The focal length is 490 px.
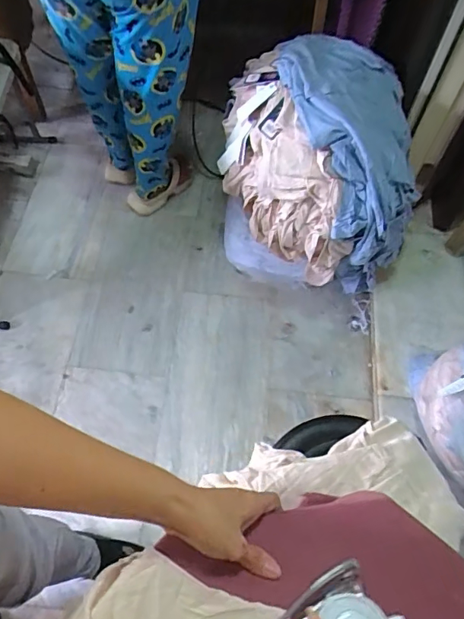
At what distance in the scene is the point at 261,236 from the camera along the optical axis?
4.278ft

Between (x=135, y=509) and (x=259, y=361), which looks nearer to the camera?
(x=135, y=509)

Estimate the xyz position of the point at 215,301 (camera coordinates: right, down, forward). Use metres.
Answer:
(-0.052, -0.025, 1.538)

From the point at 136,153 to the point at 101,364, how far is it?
0.631 m

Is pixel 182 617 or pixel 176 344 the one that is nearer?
pixel 182 617

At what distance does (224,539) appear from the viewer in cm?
41.8

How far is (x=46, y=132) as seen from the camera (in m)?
1.890

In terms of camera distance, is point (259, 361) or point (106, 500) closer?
point (106, 500)

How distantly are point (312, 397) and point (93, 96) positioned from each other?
3.538 ft

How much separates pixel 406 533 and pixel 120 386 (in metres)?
1.051

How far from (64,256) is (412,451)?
125.0 centimetres

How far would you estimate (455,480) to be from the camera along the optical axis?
124.6cm

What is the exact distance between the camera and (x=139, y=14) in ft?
3.456

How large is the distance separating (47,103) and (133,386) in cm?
129.3

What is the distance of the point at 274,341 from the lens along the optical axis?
1497 mm

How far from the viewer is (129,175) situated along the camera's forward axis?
168.2 centimetres

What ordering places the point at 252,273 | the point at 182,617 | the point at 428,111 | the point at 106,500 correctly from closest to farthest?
1. the point at 106,500
2. the point at 182,617
3. the point at 428,111
4. the point at 252,273

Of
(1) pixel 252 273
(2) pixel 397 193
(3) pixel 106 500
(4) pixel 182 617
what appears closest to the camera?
(3) pixel 106 500

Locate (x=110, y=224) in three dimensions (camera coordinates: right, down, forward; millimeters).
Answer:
(-412, -288, 1647)

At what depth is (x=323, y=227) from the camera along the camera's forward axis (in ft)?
3.953

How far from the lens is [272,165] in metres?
1.186

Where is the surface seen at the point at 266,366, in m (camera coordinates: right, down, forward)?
(0.104, 0.171, 1.465)

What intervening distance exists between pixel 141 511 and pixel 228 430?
99.0 centimetres
